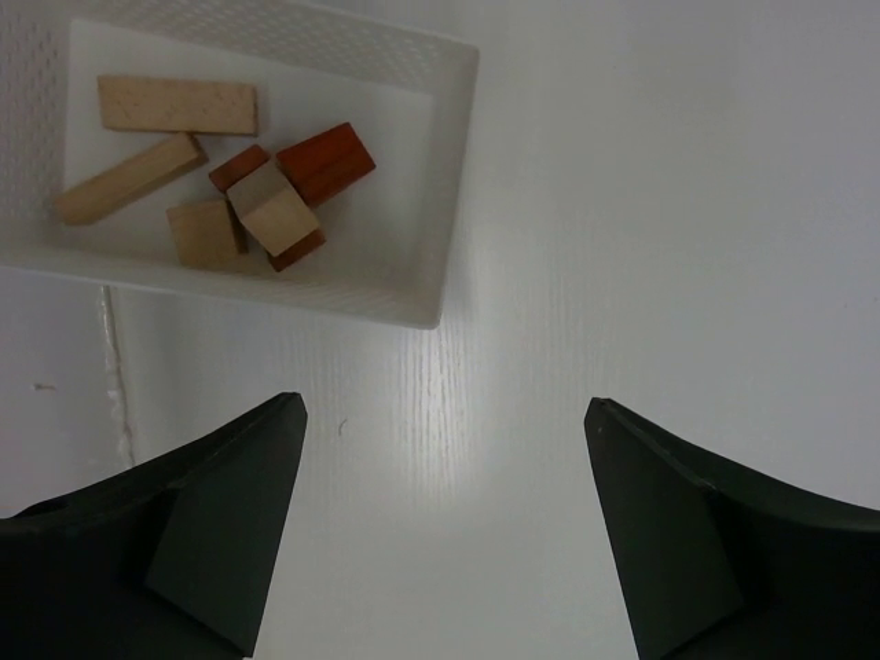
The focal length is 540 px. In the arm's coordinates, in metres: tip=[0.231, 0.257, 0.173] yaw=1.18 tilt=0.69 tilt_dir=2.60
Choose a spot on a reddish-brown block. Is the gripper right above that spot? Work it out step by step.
Reddish-brown block: pixel (325, 164)
Going straight down, the gripper lands at: (405, 317)
Offset right in the picture ≈ -0.042 m
Offset up in the picture ≈ 0.087 m
Picture right, in the arm's axes = (cos(yaw), sin(yaw)) = (cos(1.18), sin(1.18)) = (0.381, 0.925)
Picture up, in the arm's axes = (-sin(yaw), cos(yaw)) = (-0.925, 0.381)
Move = offset right × picture right + offset up × picture up = -0.042 × (0.381, 0.925) + 0.087 × (-0.925, 0.381) = (-0.096, -0.006) m
Target = tip + move = (0.231, 0.257) + (-0.096, -0.006) = (0.135, 0.251) m
Distance to move = √((-0.096)² + (-0.006)²) = 0.096 m
Lined up (within 0.02 m)? 0.096 ≥ 0.02, so no
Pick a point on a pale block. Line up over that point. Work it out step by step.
Pale block: pixel (135, 103)
Going straight down, the gripper lands at: (405, 317)
Offset right in the picture ≈ -0.138 m
Offset up in the picture ≈ 0.118 m
Picture right, in the arm's axes = (cos(yaw), sin(yaw)) = (cos(1.18), sin(1.18)) = (0.381, 0.925)
Picture up, in the arm's axes = (-sin(yaw), cos(yaw)) = (-0.925, 0.381)
Move = offset right × picture right + offset up × picture up = -0.138 × (0.381, 0.925) + 0.118 × (-0.925, 0.381) = (-0.162, -0.083) m
Target = tip + move = (0.231, 0.257) + (-0.162, -0.083) = (0.069, 0.174) m
Distance to move = √((-0.162)² + (-0.083)²) = 0.182 m
Lined up to begin with (within 0.02 m)? 0.182 ≥ 0.02, so no
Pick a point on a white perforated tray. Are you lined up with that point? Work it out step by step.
White perforated tray: pixel (325, 68)
Going straight down, the gripper lands at: (405, 317)
Offset right in the picture ≈ -0.042 m
Offset up in the picture ≈ 0.141 m
Picture right, in the arm's axes = (cos(yaw), sin(yaw)) = (cos(1.18), sin(1.18)) = (0.381, 0.925)
Picture up, in the arm's axes = (-sin(yaw), cos(yaw)) = (-0.925, 0.381)
Move = offset right × picture right + offset up × picture up = -0.042 × (0.381, 0.925) + 0.141 × (-0.925, 0.381) = (-0.146, 0.015) m
Target = tip + move = (0.231, 0.257) + (-0.146, 0.015) = (0.085, 0.272) m
Distance to move = √((-0.146)² + 0.015²) = 0.147 m
Lined up (within 0.02 m)? 0.147 ≥ 0.02, so no
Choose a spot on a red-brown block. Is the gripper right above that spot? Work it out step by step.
Red-brown block: pixel (316, 239)
Going straight down, the gripper lands at: (405, 317)
Offset right in the picture ≈ -0.048 m
Offset up in the picture ≈ 0.048 m
Picture right, in the arm's axes = (cos(yaw), sin(yaw)) = (cos(1.18), sin(1.18)) = (0.381, 0.925)
Picture up, in the arm's axes = (-sin(yaw), cos(yaw)) = (-0.925, 0.381)
Move = offset right × picture right + offset up × picture up = -0.048 × (0.381, 0.925) + 0.048 × (-0.925, 0.381) = (-0.063, -0.026) m
Target = tip + move = (0.231, 0.257) + (-0.063, -0.026) = (0.168, 0.231) m
Distance to move = √((-0.063)² + (-0.026)²) = 0.068 m
Lined up (within 0.02 m)? 0.068 ≥ 0.02, so no
